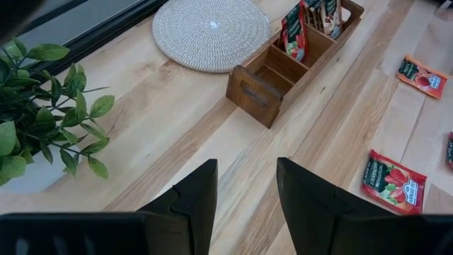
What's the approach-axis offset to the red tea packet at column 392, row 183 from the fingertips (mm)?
151 millimetres.

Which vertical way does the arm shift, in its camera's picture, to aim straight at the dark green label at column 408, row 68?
Up.

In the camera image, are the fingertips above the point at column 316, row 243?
Yes.

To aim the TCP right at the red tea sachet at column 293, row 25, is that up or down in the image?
Up.

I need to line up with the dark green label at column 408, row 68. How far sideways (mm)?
298 millimetres right.

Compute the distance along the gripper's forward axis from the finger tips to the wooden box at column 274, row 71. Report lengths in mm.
257 millimetres.

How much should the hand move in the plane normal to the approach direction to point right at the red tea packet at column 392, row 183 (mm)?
198 millimetres right and 107 millimetres down.

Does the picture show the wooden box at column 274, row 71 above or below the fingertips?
Above.

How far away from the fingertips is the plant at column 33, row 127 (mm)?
188 millimetres.

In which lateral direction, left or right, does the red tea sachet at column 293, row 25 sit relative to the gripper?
Right.

